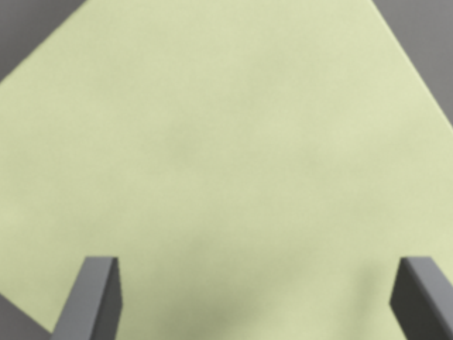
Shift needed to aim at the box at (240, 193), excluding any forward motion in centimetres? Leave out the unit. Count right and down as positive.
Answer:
-0.4, -1.6
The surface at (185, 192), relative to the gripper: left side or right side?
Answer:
left
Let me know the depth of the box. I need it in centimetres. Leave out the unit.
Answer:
15.8
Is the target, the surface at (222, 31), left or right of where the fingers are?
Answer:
left
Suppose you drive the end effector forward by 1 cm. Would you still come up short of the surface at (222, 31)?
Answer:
yes
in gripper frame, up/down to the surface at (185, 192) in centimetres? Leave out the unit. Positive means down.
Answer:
-1.7
